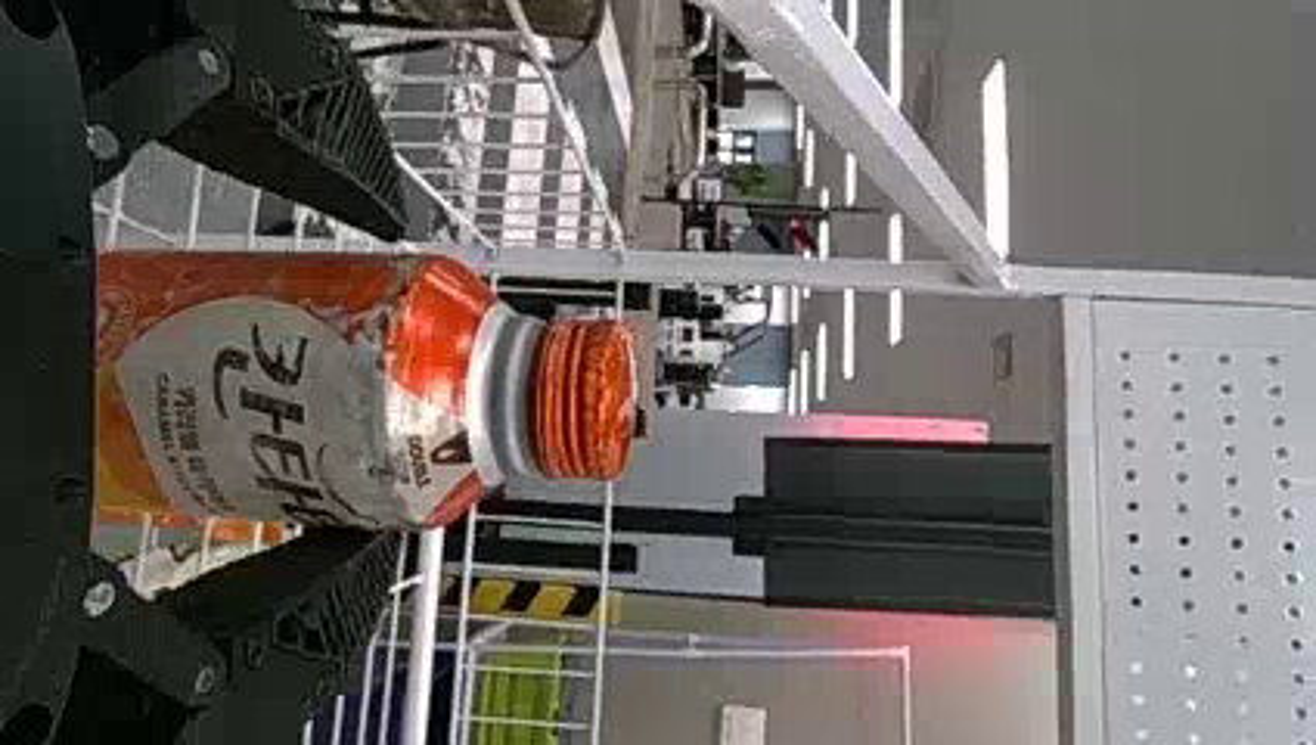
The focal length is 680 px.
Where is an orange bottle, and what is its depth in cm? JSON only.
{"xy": [330, 392], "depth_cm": 13.2}
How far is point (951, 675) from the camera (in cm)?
188.1
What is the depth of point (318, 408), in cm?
13.3
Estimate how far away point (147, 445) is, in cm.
13.9
